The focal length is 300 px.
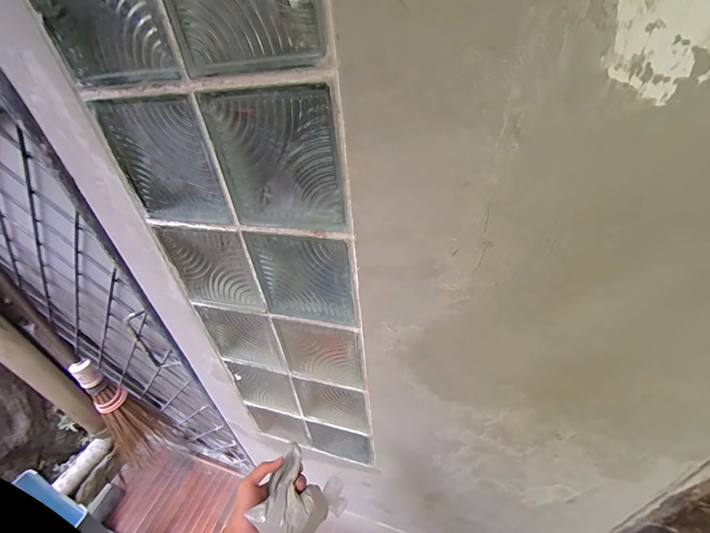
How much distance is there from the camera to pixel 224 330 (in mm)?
693

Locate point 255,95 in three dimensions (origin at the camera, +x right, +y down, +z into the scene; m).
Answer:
(-0.117, -0.201, 0.353)

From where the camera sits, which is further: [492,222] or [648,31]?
[492,222]

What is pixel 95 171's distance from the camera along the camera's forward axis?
0.484 m

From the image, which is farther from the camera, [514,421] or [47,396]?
[47,396]

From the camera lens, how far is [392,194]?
1.232ft

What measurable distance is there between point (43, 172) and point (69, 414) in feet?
3.821

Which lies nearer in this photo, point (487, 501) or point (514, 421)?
point (514, 421)

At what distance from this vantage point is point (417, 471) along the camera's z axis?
31.56 inches

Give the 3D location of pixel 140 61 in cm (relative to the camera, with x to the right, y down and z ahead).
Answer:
(-26.0, -24.8, 36.4)

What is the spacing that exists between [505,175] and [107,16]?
1.566ft

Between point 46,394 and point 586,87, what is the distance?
1731 millimetres

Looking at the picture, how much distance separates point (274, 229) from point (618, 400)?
0.581 m

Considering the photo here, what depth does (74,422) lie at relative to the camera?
1228mm

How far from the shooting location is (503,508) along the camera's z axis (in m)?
0.762

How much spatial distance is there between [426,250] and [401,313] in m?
0.129

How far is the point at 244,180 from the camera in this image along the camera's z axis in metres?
0.436

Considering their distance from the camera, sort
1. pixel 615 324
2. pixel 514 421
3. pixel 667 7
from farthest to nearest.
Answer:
pixel 514 421
pixel 615 324
pixel 667 7

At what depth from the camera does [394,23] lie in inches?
10.90

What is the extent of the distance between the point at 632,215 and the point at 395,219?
0.250 metres

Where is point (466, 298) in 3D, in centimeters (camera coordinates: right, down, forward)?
(16.2, 4.6, 43.6)

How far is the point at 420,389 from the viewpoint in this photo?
1.947 ft

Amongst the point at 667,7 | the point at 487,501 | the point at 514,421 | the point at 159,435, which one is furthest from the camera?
the point at 159,435
